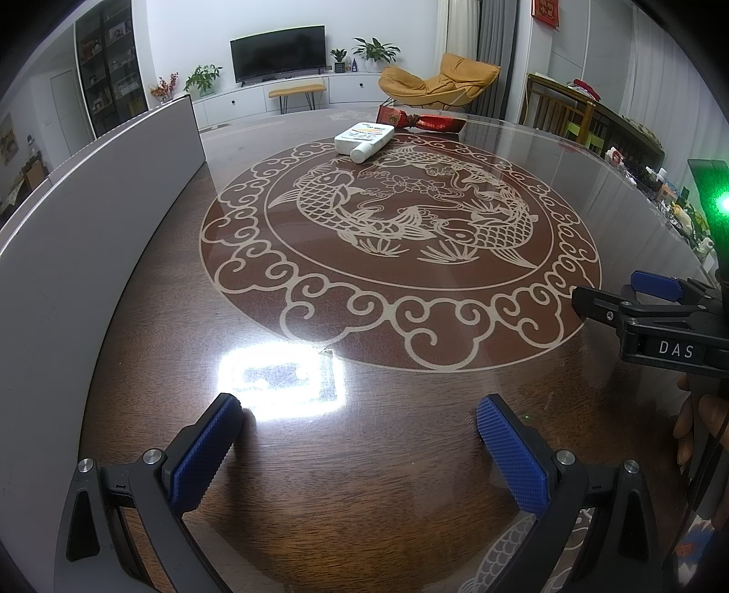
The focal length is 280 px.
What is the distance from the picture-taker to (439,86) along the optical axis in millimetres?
1250

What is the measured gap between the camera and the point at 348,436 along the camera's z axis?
0.348 ft

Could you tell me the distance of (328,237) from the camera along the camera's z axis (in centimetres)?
17.8

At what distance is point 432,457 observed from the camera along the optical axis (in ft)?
0.328

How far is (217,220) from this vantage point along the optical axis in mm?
197

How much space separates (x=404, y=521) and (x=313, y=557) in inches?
1.49

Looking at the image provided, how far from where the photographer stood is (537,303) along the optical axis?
0.145 metres

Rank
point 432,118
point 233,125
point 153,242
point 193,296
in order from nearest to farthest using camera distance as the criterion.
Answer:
point 193,296 → point 153,242 → point 432,118 → point 233,125

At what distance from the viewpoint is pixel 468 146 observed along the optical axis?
30.1 centimetres

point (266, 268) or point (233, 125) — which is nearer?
point (266, 268)

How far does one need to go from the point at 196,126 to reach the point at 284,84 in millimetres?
2452

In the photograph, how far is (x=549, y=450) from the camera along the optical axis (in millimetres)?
64

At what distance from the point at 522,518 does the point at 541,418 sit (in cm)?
4.8

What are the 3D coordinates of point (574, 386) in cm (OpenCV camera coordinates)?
(11.5, 3.7, 11.3)

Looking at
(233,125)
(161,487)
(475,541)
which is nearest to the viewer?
(161,487)

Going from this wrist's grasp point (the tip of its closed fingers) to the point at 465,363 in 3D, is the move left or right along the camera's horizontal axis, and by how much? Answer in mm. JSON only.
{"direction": "right", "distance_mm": 51}

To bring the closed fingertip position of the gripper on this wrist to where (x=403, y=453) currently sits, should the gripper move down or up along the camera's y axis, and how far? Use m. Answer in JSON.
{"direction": "down", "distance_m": 0.020}

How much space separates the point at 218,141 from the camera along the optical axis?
0.340 m

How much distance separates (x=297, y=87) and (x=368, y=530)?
8.908 feet

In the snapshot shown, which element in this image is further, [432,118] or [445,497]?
[432,118]

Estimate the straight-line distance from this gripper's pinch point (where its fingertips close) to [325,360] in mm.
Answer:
21

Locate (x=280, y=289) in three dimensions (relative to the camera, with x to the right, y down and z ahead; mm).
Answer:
(-43, -15, 152)

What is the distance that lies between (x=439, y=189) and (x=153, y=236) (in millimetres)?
256

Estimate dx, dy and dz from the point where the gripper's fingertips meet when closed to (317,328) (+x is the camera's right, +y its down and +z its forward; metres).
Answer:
(-0.019, -0.029, 0.006)

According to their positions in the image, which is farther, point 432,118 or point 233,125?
point 233,125

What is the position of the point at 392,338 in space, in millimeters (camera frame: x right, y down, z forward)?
(17, 10, 133)

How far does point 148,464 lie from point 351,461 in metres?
0.074
